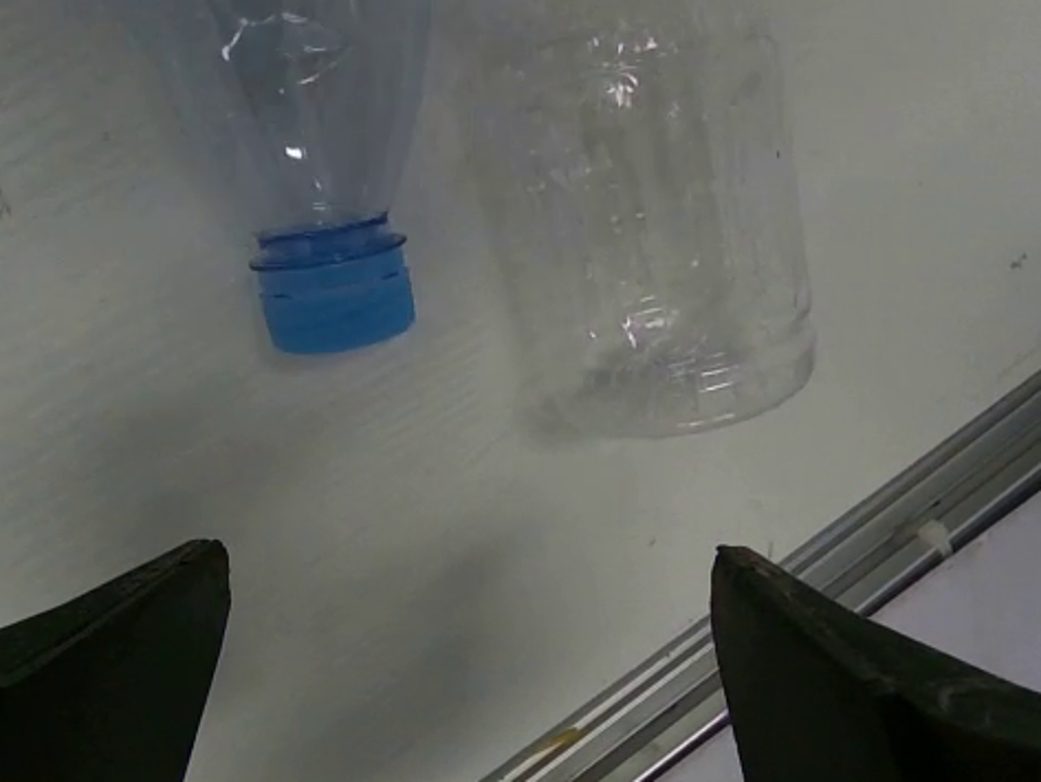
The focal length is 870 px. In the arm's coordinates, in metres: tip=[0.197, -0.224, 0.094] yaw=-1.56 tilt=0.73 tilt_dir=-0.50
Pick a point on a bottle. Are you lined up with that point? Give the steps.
Bottle: at (623, 73)
Spot straight below the gripper: (351, 455)
Error right in the picture ≈ 0.074 m
Error up in the picture ≈ 0.095 m
Picture right, in the arm's axes = (cos(yaw), sin(yaw)) = (cos(-1.56), sin(-1.56)) = (0.011, -1.000)
Picture up, in the arm's axes = (-sin(yaw), cos(yaw)) = (1.000, 0.011)
Move = error right * picture right + error up * picture up = 0.074 * (0.011, -1.000) + 0.095 * (1.000, 0.011) = (0.096, -0.073) m
Target = tip + move = (0.197, -0.224) + (0.096, -0.073) = (0.293, -0.297) m
Distance to move = sqrt(0.096^2 + (-0.073)^2) = 0.121 m
Lined up (within 0.02 m)? 0.121 >= 0.02, so no
